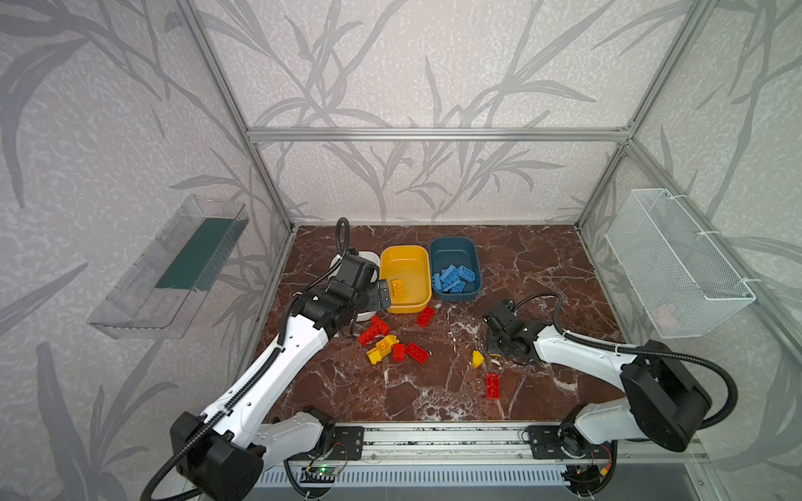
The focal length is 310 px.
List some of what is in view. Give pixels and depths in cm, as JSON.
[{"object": "red lego brick", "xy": [378, 327], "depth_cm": 91.9}, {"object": "red long lego brick", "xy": [413, 350], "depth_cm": 88.9}, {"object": "red lego brick near yellow container", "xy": [428, 312], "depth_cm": 96.1}, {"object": "red lego brick long", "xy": [366, 337], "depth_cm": 90.3}, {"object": "teal plastic container", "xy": [445, 251], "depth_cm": 113.2}]
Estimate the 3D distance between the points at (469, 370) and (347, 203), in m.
0.76
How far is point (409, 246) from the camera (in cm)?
108.1
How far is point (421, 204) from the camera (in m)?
1.21
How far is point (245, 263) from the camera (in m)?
1.00
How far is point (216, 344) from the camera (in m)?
0.86
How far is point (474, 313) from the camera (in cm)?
98.0
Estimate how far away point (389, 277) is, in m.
1.05
